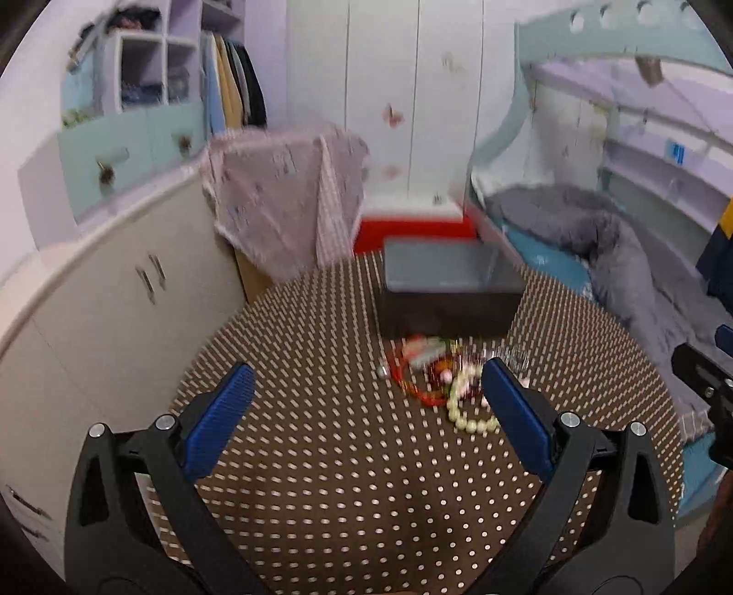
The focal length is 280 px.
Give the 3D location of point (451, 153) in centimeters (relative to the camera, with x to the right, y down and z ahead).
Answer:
(50.3, -79.4, 154.8)

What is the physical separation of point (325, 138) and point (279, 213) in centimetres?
32.2

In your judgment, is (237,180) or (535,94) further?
(535,94)

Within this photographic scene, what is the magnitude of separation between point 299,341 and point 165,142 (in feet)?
3.060

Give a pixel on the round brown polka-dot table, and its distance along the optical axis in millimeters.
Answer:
(321, 458), 182 millimeters

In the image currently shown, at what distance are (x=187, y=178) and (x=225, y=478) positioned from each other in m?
0.935

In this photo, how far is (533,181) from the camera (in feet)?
5.222

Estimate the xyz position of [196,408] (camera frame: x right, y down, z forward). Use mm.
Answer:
(-56, 41, 73)

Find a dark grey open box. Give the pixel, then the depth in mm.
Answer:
[451,286], 252 mm

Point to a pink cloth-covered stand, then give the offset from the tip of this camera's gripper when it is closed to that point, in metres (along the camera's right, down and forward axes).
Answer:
(284, 202), offset (-0.306, -0.332, 0.846)

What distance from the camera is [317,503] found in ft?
0.492

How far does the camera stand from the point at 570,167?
59.02 inches

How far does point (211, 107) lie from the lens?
2.894ft

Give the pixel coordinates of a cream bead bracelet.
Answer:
[461,419]

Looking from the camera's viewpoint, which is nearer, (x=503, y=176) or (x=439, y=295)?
(x=439, y=295)

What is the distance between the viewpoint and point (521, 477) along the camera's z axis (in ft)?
0.513

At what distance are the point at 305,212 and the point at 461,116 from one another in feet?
3.782

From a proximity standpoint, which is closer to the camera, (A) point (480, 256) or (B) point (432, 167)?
(A) point (480, 256)

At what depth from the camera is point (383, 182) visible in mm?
1666

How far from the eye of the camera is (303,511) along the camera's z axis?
0.143 meters

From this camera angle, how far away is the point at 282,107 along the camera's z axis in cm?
131.3
